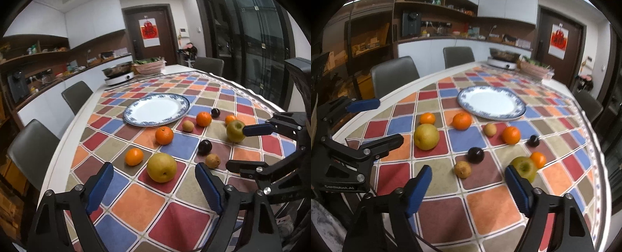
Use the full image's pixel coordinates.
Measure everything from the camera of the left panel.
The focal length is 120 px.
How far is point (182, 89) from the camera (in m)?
0.514
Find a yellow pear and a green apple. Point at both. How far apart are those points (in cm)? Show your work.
Yellow pear: pixel (161, 167), depth ≈ 16.9 cm
Green apple: pixel (236, 130), depth ≈ 19.9 cm
Offset across the image ≈ 16.1 cm
Depth offset = 19.9 − 16.9 = 3.0 cm
Distance = √(offset across the image² + depth offset²) = √(16.1² + 3.0²) = 16.4 cm
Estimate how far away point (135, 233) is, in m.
0.125
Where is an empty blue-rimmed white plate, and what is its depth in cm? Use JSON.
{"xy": [155, 108], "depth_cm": 39.3}
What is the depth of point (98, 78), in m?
1.757
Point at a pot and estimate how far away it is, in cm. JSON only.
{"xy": [118, 74], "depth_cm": 81.5}
